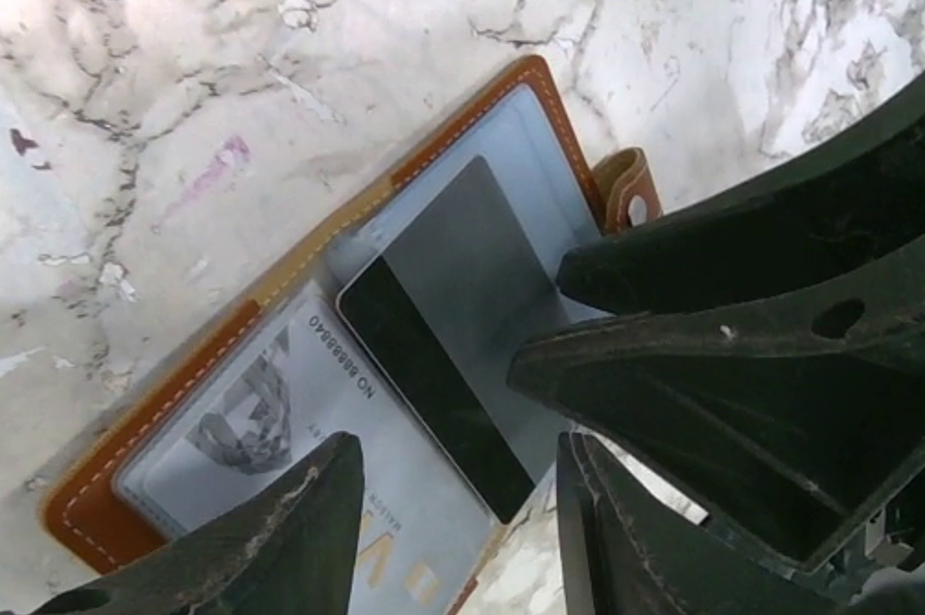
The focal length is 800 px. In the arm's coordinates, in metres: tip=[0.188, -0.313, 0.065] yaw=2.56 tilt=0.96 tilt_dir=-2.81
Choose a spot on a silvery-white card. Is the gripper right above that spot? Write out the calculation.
Silvery-white card: at (295, 391)
Going straight down, the gripper lands at: (343, 409)
Gap right in the picture ≈ -0.011 m
Gap up in the picture ≈ 0.006 m
Picture right, in the arm's axes = (cos(yaw), sin(yaw)) = (cos(2.56), sin(2.56)) = (-0.836, 0.549)
Picture up, in the arm's axes = (-sin(yaw), cos(yaw)) = (-0.549, -0.836)
Move = gap right × picture right + gap up × picture up = -0.011 × (-0.836, 0.549) + 0.006 × (-0.549, -0.836) = (0.006, -0.011) m
New position = tip + move = (0.188, -0.313) + (0.006, -0.011) = (0.194, -0.324) m
Distance to move = √(0.006² + (-0.011)²) = 0.013 m
Lined up (within 0.02 m)? 0.013 < 0.02, so yes
